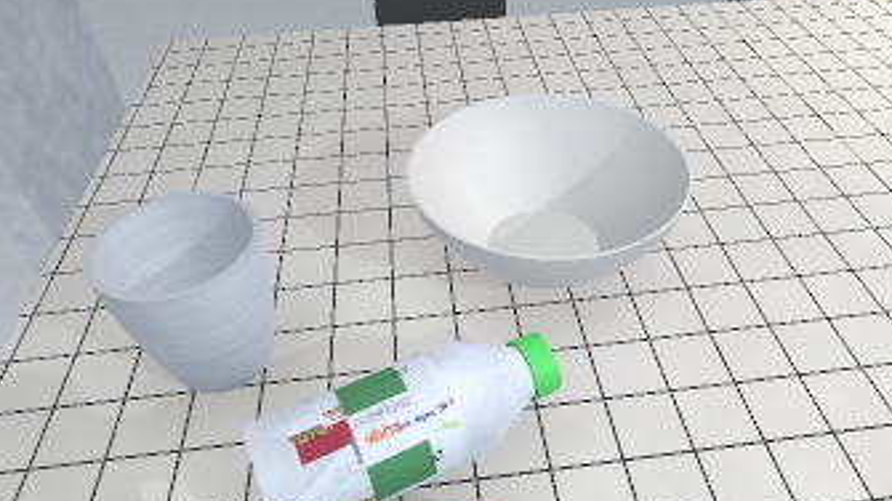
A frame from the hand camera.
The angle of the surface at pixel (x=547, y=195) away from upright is 48 deg.
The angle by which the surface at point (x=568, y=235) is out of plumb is 90 deg.
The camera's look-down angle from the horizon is 42 deg.
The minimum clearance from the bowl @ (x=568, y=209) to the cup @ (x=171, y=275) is 0.077 m.
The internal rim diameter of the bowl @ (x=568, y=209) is 0.155 m.
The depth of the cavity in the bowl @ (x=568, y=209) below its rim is 0.061 m.
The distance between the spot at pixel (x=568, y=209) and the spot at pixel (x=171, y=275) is 0.239 m.
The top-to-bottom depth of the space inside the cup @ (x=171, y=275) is 0.074 m.
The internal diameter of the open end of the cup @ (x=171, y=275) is 0.070 m.
